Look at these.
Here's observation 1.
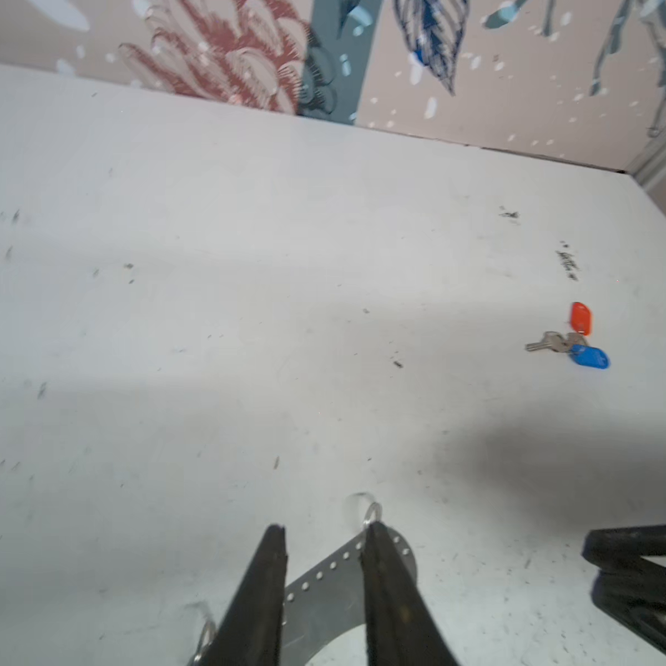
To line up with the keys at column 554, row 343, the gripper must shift right.
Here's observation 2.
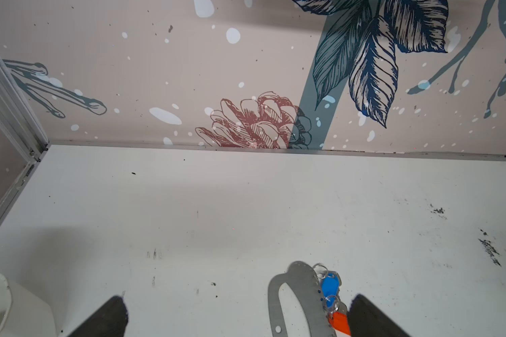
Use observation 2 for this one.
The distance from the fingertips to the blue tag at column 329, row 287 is 303 mm.
